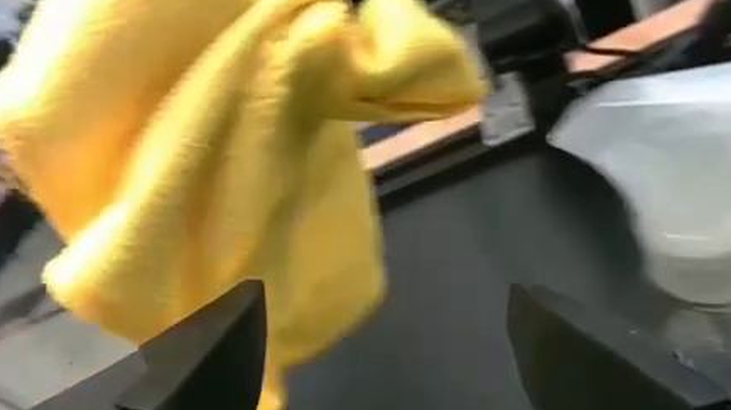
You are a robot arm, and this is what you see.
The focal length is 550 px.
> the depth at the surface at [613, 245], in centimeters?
44 cm
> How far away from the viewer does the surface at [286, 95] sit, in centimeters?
13 cm
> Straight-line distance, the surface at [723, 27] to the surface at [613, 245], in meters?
0.26 m
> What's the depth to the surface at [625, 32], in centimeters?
67 cm
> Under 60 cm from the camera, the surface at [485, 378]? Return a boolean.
true
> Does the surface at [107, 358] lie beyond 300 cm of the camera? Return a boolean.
false
